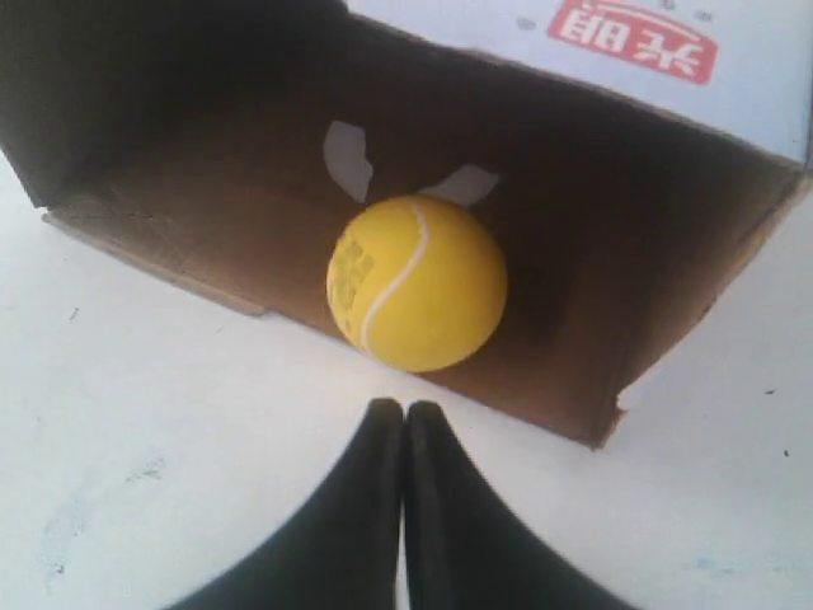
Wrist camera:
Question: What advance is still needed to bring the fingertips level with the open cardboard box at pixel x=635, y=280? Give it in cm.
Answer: Approx. 11.0 cm.

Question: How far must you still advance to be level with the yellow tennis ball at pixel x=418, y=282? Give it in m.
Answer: 0.051 m along the approach axis.

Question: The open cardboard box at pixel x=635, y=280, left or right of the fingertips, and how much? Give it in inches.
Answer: 3.4 in to the right, more or less.

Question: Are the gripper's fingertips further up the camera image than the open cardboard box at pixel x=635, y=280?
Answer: No.

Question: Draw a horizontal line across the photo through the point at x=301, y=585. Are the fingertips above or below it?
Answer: The fingertips appear above the point at x=301, y=585 in the photo.

